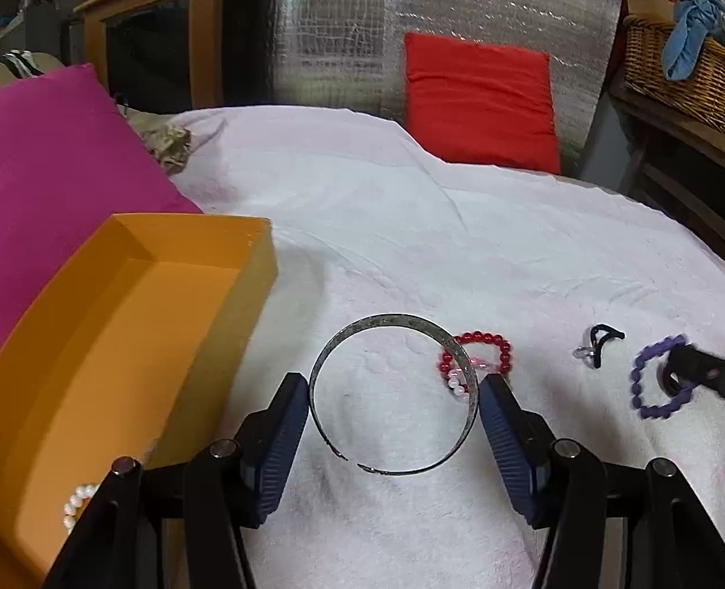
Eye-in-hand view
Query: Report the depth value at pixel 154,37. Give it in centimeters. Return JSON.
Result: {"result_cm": 56.4}
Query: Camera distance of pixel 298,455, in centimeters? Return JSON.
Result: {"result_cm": 20.5}
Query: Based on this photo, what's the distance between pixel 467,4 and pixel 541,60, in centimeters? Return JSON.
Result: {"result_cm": 25.7}
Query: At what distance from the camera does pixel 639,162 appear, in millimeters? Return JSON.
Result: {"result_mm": 874}
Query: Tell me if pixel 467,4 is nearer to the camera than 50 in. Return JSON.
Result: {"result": true}
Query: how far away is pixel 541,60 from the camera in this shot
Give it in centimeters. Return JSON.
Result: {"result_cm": 72.6}
